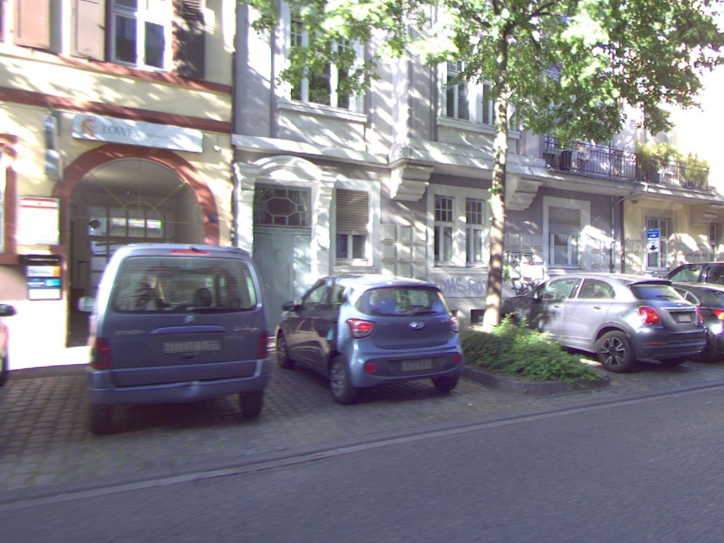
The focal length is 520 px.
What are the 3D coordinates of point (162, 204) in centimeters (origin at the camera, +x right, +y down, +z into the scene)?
(-678, -223, 1880)

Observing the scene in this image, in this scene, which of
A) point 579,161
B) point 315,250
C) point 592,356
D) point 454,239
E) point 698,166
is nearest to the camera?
point 592,356

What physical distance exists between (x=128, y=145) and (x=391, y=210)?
6.02 metres

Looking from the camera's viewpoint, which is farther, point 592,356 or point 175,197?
point 175,197

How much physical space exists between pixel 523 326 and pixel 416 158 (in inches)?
228

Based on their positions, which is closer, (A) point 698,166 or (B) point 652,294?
(B) point 652,294

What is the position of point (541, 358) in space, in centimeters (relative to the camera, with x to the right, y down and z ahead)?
(253, 118, 718)

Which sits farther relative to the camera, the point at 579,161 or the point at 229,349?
the point at 579,161

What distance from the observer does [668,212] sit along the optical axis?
60.6ft

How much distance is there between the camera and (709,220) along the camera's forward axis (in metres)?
19.9

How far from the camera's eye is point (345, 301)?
653cm

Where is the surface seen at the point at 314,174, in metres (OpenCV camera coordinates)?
(-1.07, -2.15, 12.25)

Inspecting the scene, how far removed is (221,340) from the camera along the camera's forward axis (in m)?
5.42

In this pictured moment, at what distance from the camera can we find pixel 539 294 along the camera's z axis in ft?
32.2

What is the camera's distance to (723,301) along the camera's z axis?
29.8ft

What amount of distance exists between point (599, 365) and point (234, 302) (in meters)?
5.48

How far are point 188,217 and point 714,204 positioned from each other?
19.4 m

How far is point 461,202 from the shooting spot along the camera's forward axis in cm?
1448

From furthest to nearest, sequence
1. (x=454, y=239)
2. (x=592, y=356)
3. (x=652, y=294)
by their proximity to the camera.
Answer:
(x=454, y=239) > (x=592, y=356) > (x=652, y=294)

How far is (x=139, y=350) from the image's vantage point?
16.7ft

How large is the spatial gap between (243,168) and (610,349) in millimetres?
8134

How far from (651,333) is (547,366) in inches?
79.7

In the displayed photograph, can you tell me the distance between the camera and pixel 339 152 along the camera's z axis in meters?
12.8
